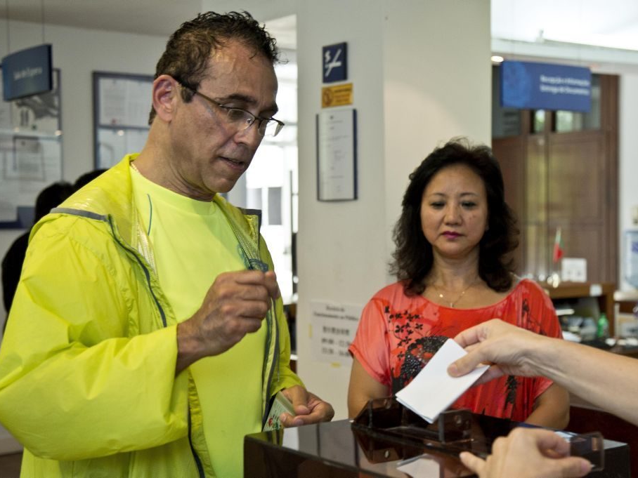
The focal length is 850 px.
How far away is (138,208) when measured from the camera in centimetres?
181

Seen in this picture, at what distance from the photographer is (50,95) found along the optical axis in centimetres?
651

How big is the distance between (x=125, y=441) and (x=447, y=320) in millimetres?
1406

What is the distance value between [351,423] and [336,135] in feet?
8.72

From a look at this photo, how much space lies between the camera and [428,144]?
4.03m

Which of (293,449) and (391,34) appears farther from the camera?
(391,34)

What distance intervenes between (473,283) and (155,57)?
4.84 metres

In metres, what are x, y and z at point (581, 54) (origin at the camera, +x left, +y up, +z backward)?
(-2.40, 1.69, -7.76)

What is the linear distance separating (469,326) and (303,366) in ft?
5.99

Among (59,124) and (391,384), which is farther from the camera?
(59,124)

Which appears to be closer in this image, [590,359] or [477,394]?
[590,359]

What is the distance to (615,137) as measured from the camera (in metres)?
9.22

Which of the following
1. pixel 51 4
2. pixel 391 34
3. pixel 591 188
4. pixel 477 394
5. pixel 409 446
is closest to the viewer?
pixel 409 446

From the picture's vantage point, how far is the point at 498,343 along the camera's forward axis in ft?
5.15

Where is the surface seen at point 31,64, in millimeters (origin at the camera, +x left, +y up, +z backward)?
(1802, 1096, -5314)

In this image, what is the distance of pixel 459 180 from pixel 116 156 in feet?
14.6

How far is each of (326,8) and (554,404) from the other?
2.36m

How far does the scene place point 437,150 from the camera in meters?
2.96

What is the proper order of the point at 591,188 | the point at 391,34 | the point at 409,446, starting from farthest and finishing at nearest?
the point at 591,188
the point at 391,34
the point at 409,446

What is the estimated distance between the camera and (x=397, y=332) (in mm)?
2703

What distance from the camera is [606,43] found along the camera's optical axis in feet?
19.0

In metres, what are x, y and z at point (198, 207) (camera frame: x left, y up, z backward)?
(0.27, 0.07, -1.92)

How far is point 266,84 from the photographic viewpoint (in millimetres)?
1795
